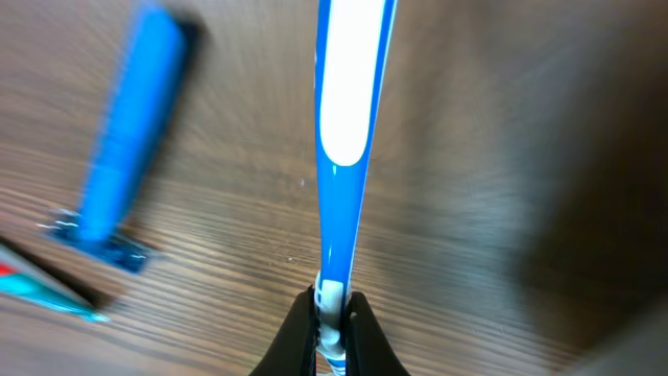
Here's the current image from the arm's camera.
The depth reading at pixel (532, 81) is 3.4 in.
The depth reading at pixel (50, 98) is 4.2 in.
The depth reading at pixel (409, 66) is 3.5 in.
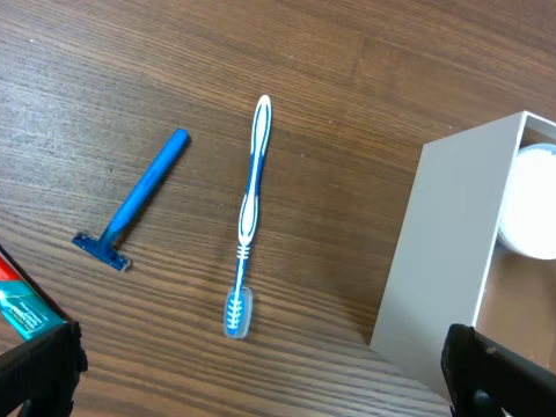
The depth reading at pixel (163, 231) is 11.1 in.
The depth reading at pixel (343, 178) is 12.5 in.
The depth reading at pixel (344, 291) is 12.3 in.
